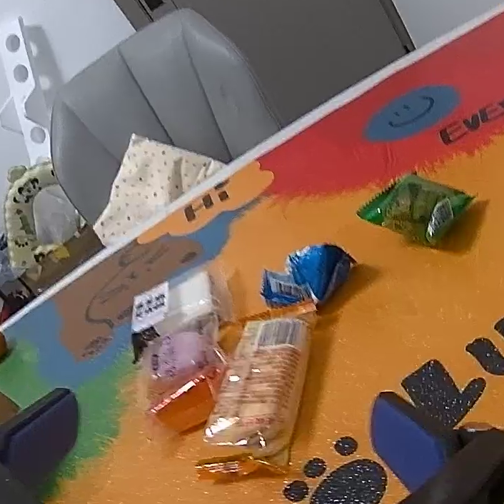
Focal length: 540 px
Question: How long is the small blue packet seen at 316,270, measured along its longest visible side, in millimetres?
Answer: 54 mm

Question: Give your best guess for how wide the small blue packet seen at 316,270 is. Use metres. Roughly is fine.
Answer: 0.03 m

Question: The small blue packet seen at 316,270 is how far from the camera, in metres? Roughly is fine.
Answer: 0.30 m

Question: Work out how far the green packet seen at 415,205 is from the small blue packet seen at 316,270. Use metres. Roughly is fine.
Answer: 0.07 m

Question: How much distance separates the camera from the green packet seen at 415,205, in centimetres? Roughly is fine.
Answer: 29 cm

